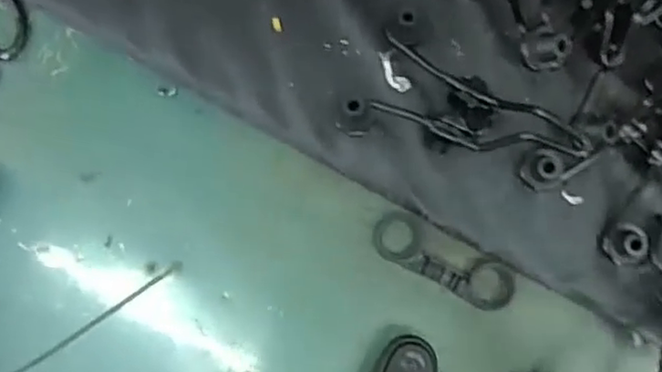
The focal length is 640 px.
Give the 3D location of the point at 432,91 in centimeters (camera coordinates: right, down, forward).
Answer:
(8.7, -8.1, 55.0)

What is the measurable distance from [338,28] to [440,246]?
20.7 centimetres

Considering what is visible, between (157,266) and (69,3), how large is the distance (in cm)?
24.6

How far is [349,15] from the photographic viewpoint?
1.821ft

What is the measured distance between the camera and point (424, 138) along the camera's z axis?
1.775 ft

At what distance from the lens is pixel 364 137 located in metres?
0.541

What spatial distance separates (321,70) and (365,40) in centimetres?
4.6

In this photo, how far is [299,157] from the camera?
0.547 metres

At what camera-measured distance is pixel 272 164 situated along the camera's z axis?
547 mm

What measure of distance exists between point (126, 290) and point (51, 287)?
6.4 cm

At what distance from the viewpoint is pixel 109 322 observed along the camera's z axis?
536mm

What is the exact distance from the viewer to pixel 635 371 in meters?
0.536

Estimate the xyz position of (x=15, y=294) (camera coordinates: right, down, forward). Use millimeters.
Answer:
(-267, 92, 532)

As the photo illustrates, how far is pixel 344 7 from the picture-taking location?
0.555 metres

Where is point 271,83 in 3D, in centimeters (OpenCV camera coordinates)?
(-5.2, -8.9, 55.1)

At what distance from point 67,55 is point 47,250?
0.173 metres

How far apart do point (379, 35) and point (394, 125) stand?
0.266 feet

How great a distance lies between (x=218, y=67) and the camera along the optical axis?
555 mm
